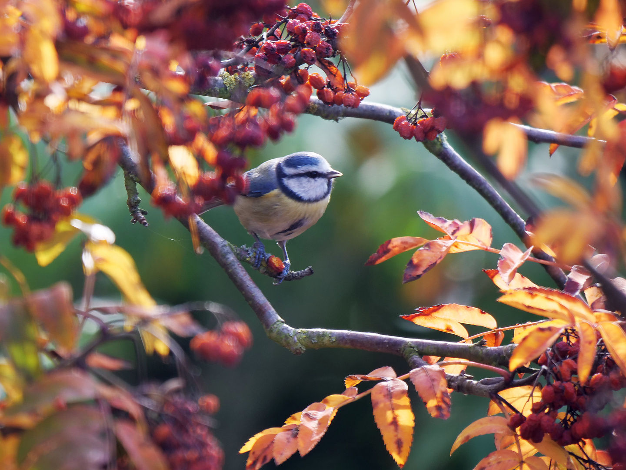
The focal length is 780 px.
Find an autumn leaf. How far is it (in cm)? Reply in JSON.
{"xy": [460, 314], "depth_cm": 50.1}
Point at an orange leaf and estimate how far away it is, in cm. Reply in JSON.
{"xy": [546, 303], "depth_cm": 40.1}
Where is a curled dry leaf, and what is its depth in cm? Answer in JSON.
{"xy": [586, 350], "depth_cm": 39.9}
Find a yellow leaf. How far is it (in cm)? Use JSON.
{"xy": [437, 324], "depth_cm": 50.4}
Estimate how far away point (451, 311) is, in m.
0.502
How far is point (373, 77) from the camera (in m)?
0.324
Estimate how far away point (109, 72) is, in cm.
33.5
